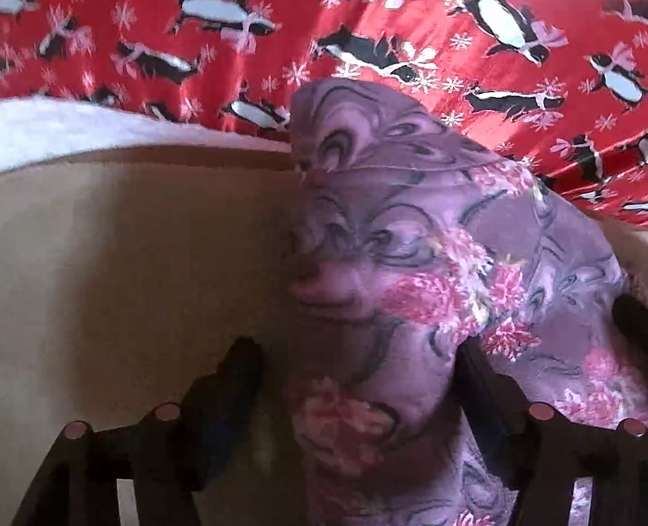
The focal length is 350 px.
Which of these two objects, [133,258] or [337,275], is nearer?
[337,275]

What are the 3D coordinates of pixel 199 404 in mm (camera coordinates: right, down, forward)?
(-32, 36, 79)

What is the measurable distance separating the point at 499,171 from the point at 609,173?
0.177 m

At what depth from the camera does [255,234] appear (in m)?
0.124

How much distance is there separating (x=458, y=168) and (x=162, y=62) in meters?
0.176

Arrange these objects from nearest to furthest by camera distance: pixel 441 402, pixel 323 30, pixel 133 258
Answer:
1. pixel 441 402
2. pixel 133 258
3. pixel 323 30

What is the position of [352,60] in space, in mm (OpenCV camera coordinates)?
(13, -106, 158)

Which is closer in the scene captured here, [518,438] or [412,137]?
[518,438]

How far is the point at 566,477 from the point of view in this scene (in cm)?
4.7

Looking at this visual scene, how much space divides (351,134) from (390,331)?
5.7 cm

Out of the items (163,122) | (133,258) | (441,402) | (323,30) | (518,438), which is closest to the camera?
(518,438)

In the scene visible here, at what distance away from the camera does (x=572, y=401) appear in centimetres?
10.0

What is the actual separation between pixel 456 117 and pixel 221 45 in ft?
0.468

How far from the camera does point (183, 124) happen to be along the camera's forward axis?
20.9cm

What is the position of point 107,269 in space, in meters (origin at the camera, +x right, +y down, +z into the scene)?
(-0.080, 0.003, 0.109)

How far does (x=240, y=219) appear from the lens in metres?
0.125

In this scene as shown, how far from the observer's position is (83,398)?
0.093 metres

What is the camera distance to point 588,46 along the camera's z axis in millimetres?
112

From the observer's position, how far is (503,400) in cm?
7.4

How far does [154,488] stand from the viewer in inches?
2.04

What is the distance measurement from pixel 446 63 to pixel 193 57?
14.0 cm

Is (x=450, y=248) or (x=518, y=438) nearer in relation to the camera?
(x=518, y=438)

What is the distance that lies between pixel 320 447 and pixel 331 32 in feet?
0.569
